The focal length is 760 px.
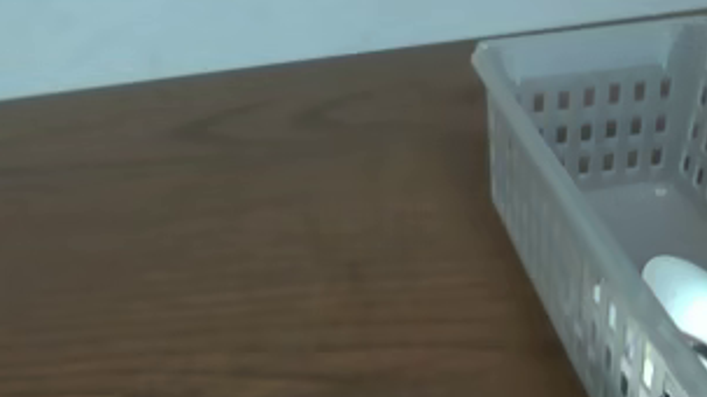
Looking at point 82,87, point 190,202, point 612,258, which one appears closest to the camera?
point 612,258

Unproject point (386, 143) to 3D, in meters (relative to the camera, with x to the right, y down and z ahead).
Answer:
(0.020, -0.035, 0.491)

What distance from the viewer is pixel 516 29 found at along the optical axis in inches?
24.52

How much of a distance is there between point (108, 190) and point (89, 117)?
11.3 centimetres

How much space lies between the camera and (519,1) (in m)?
0.609

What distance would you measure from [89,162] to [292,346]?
0.752 feet

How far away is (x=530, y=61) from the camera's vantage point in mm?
387

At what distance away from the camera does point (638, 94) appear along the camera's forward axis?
0.405m

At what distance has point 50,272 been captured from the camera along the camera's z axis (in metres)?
0.396

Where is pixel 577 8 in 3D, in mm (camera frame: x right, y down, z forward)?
(178, -153, 621)

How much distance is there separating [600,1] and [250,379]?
44.8cm

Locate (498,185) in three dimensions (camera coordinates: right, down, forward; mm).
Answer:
(74, -7, 405)

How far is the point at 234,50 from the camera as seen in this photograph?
1.938ft

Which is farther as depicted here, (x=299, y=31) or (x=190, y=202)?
(x=299, y=31)

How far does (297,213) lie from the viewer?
43.2 cm

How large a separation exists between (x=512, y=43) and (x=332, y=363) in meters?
0.180

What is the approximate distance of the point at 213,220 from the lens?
42.9cm

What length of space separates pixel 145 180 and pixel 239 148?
2.60 inches

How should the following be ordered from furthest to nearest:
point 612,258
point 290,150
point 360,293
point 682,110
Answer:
1. point 290,150
2. point 682,110
3. point 360,293
4. point 612,258

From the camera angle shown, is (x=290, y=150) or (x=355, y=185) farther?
(x=290, y=150)

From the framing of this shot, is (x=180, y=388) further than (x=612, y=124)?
No

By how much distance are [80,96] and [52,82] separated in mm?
25

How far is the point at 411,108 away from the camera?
530 mm
